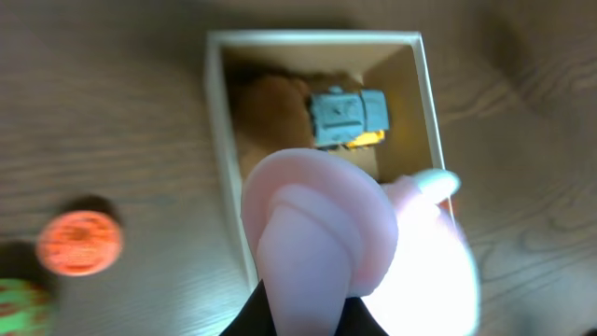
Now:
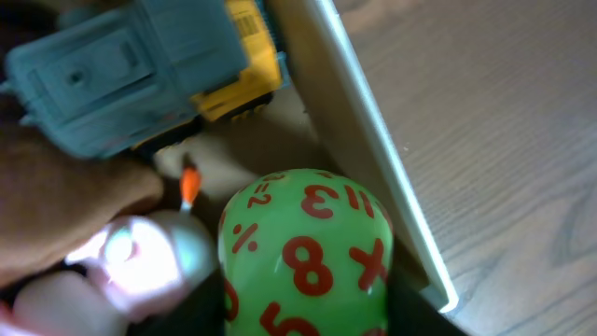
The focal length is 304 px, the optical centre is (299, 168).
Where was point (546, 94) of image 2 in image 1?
[478, 187]
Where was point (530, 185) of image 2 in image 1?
[467, 232]
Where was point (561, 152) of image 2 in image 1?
[482, 219]
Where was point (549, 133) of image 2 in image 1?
[478, 208]
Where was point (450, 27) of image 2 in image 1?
[442, 141]
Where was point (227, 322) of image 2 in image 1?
on the gripper
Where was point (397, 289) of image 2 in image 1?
on the gripper
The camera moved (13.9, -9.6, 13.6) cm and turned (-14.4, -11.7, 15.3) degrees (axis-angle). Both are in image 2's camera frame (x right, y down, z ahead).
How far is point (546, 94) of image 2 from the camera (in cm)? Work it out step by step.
Same point in image 1: (478, 187)
Lens distortion: small
Corrected for the turn = (478, 187) rotated by (14.4, 11.7, -15.3) degrees = (571, 39)
Disparity in y = 39 − 94 = -55 px
Pixels from centre = 39 − 168 = -129 px
Depth = (focal length × move down − pixels from centre × move ahead) / disparity = (304 × (-9.6) − (-129) × 13.6) / (-55) = (-2918.4 − (-1754.4)) / (-55) = -1164 / (-55) = 21.2 cm
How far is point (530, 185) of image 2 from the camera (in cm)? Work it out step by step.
Same point in image 1: (467, 232)
Lens distortion: small
Corrected for the turn = (467, 232) rotated by (14.4, 11.7, -15.3) degrees = (561, 97)
Disparity in y = 97 − 185 = -88 px
Pixels from centre = 97 − 168 = -71 px
Depth = (focal length × move down − pixels from centre × move ahead) / disparity = (304 × (-9.6) − (-71) × 13.6) / (-88) = (-2918.4 − (-965.6)) / (-88) = -1952.8 / (-88) = 22.2 cm
